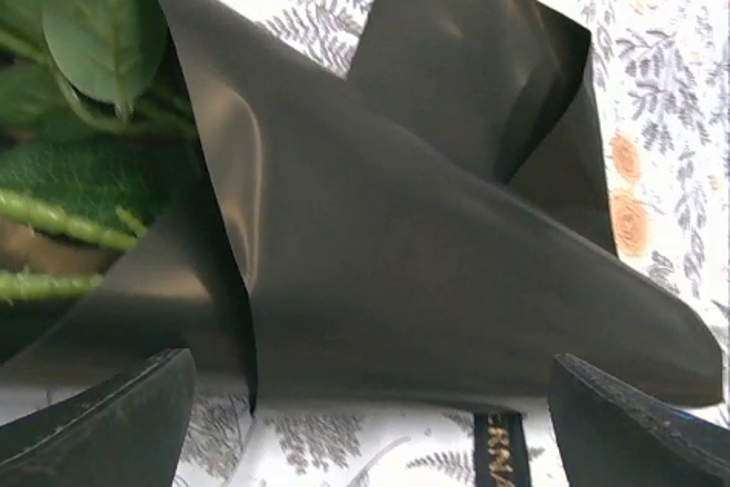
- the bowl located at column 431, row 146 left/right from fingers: Not visible
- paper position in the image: column 402, row 225
